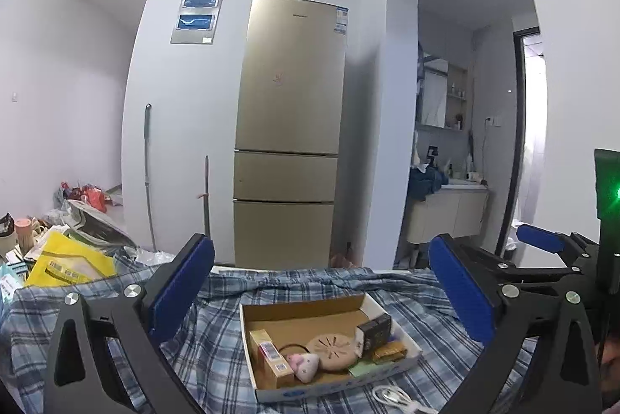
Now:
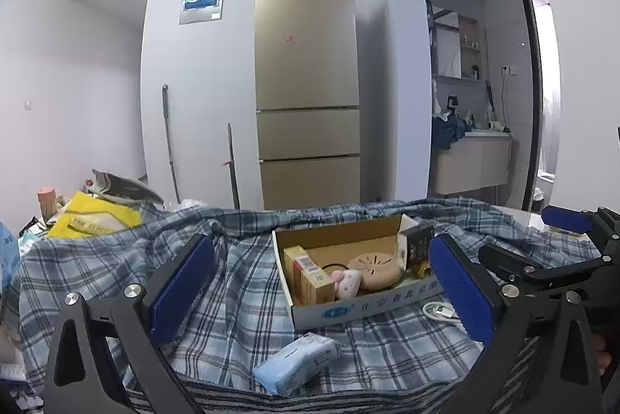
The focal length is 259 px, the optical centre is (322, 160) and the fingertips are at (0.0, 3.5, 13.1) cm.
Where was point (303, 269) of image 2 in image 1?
[266, 355]
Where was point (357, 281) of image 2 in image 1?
[315, 365]
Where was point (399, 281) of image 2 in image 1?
[354, 363]
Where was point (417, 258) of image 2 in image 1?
[372, 347]
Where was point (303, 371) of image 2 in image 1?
out of view
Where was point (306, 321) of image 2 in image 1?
[268, 397]
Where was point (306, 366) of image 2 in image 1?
out of view
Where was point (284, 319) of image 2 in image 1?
[248, 390]
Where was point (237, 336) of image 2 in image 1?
[207, 405]
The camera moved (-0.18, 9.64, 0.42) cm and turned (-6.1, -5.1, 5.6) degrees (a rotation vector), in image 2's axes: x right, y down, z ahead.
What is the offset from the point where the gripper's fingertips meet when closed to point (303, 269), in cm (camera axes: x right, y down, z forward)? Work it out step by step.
Same point in image 1: (266, 355)
Lens distortion: too large to triangulate
Depth: about 26.9 cm
Right of the camera: about -2.1 cm
Down from the camera: about 12.0 cm
From the fingertips = (right, down, depth) - fingertips = (-2.1, 12.0, 26.9) - (0.0, 3.5, 13.1) = (-2.1, 8.5, 13.8) cm
Is that point where the fingertips would close? no
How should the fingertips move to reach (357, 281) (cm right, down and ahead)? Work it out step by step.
Same point in image 1: (315, 365)
Lens distortion: too large to triangulate
Depth: about 29.0 cm
Right of the camera: about 4.3 cm
Down from the camera: about 14.8 cm
From the fingertips = (right, down, depth) - fingertips = (4.3, 14.8, 29.0) - (0.0, 3.5, 13.1) = (4.3, 11.3, 15.9) cm
Is that point where the fingertips would close? no
